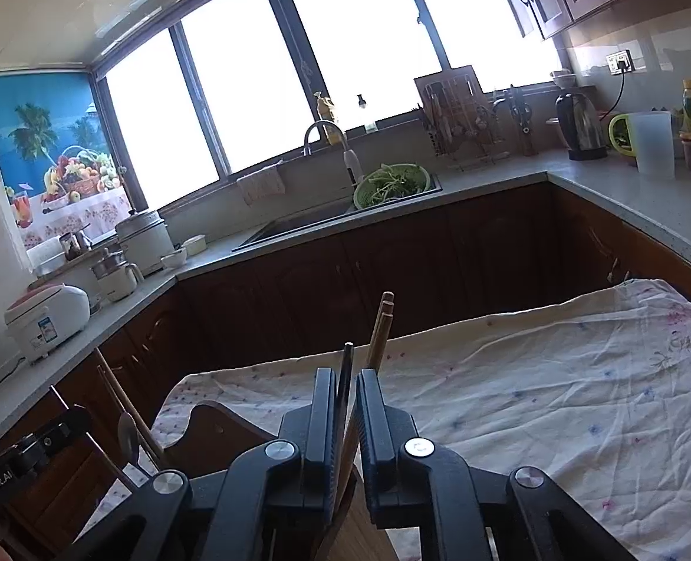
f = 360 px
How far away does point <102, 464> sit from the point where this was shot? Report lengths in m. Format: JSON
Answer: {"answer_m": 0.83}
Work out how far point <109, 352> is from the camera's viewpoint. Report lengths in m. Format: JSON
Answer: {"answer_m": 1.00}
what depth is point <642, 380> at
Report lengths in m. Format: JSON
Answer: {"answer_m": 0.27}
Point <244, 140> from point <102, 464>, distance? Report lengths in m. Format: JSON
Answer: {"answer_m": 1.73}
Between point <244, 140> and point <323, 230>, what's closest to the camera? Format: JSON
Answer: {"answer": "point <323, 230>"}
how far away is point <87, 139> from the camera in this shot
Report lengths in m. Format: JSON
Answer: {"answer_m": 1.70}
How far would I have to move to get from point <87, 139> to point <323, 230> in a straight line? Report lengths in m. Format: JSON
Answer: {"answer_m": 1.75}
